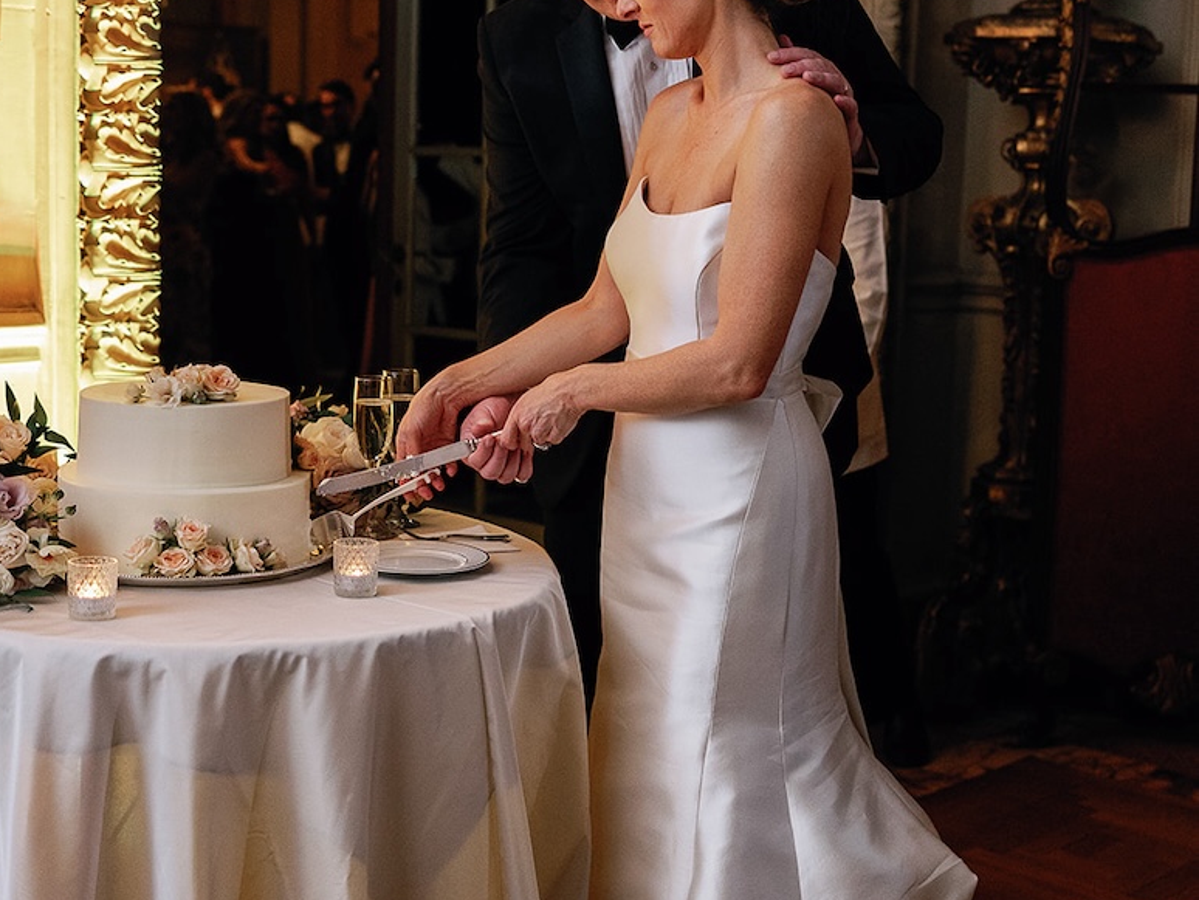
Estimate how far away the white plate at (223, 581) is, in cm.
218.8
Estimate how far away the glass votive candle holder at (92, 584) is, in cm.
200.8
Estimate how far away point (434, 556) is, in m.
2.328
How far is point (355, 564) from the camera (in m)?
2.154
